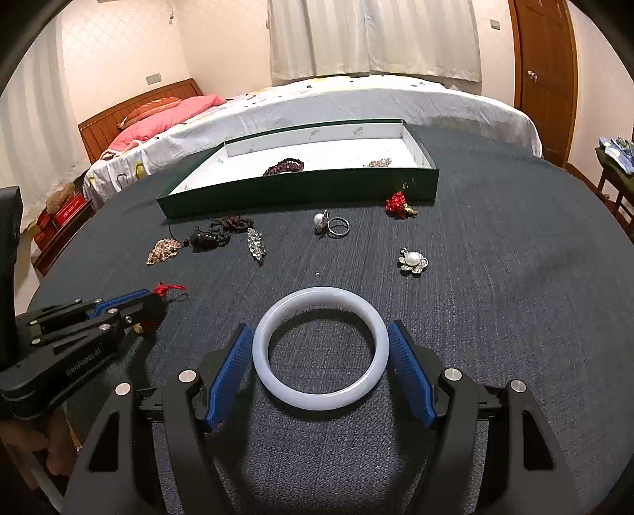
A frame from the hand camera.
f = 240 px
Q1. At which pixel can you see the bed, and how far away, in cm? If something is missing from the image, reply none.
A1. column 317, row 103, 52 centimetres

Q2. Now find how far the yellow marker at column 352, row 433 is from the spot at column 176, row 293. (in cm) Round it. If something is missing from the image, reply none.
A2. none

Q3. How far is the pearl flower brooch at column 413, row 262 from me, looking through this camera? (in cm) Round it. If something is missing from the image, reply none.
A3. 16

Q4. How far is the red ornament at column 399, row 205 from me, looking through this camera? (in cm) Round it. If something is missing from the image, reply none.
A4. 20

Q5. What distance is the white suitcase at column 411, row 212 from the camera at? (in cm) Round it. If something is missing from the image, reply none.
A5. none

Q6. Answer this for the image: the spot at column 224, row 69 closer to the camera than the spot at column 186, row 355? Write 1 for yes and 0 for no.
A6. 0

